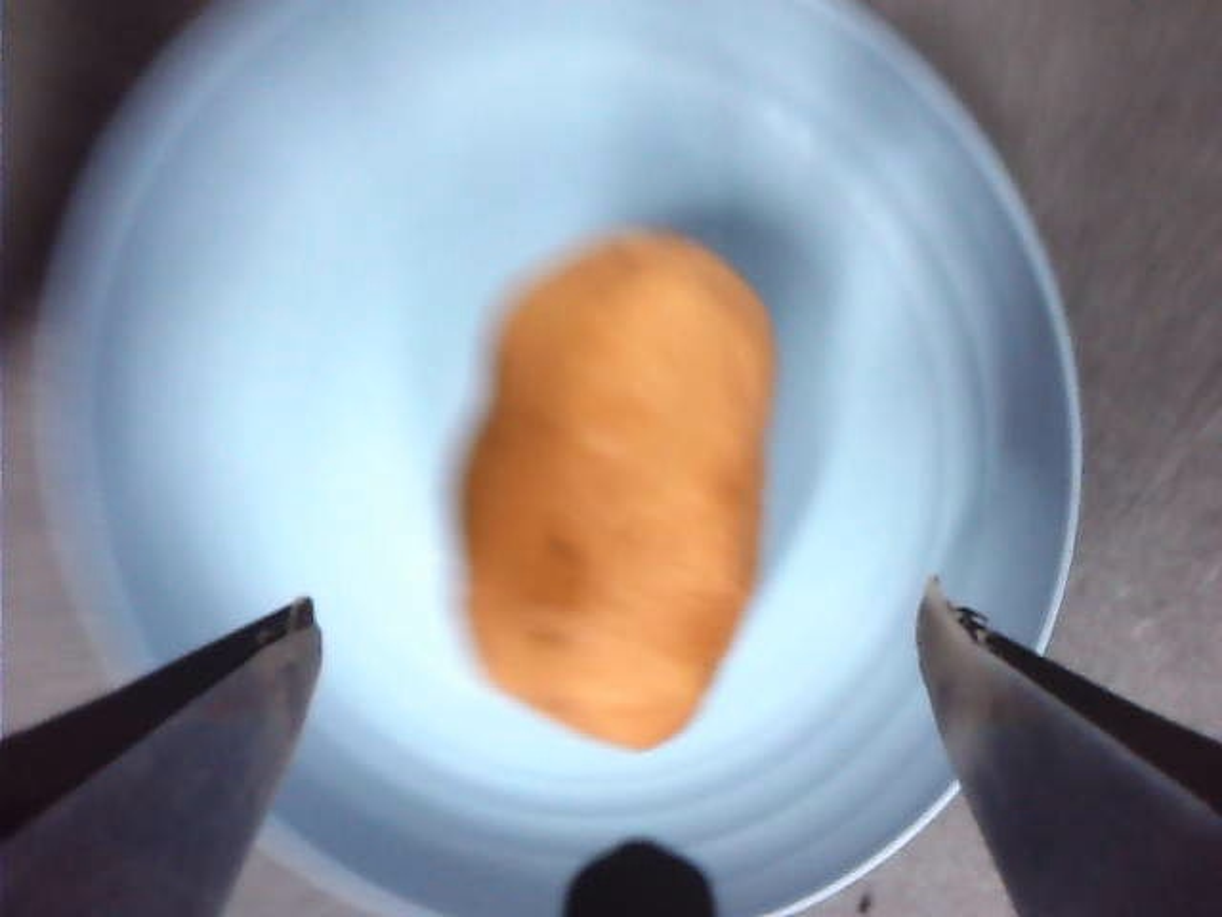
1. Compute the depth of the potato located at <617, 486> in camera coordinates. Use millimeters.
About 144 mm.
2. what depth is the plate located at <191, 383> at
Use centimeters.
The plate located at <191, 383> sits about 18.8 cm away.
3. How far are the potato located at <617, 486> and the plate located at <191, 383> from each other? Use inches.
I get 4.1 in.
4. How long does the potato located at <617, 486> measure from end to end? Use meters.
close to 0.093 m
